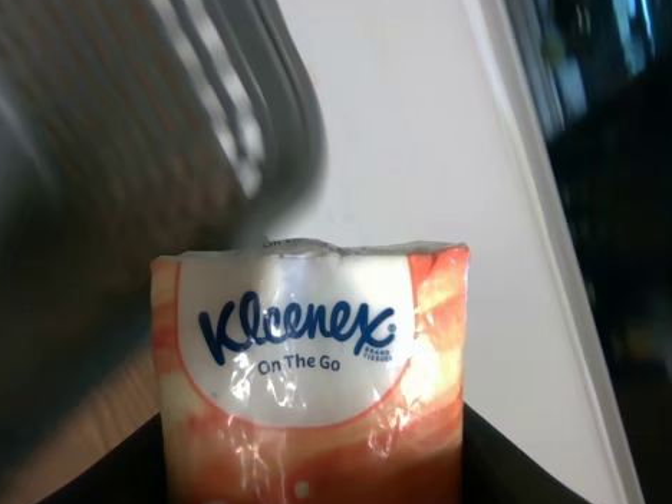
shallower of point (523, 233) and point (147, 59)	Point (147, 59)
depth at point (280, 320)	69 millimeters
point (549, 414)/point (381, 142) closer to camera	Point (381, 142)
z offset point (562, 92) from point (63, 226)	131 millimeters
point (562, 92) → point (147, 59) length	439 millimeters
